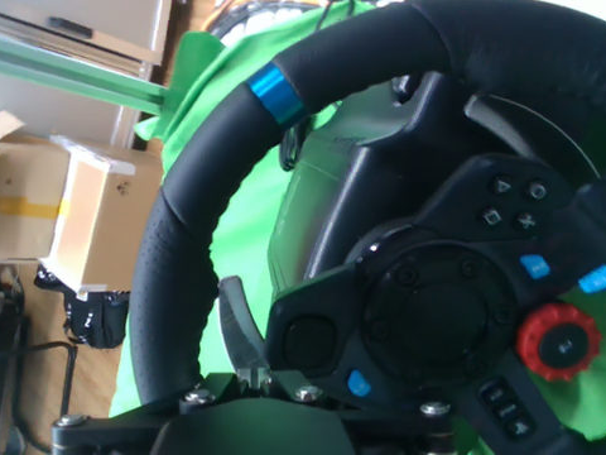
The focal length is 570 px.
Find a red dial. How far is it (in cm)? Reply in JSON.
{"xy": [558, 334], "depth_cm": 25.9}
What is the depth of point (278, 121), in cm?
22.7
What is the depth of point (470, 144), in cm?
30.4
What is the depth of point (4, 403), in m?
2.769
